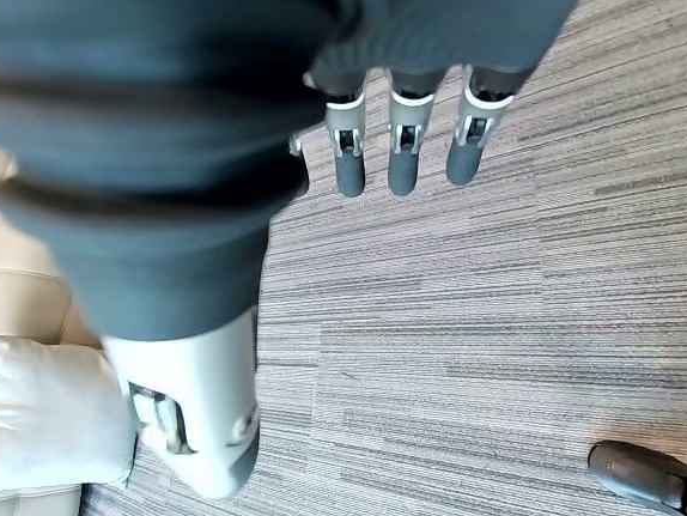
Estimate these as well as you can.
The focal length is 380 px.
Q: Which one is more distant from the lens: the surface at <517, 34> or the surface at <685, 389>?
A: the surface at <685, 389>
Q: Distance, the surface at <407, 406> to the surface at <350, 424>?
A: 124 millimeters
Q: Need to know the nearer one: the surface at <30, 307> or the surface at <316, 277>.
A: the surface at <316, 277>
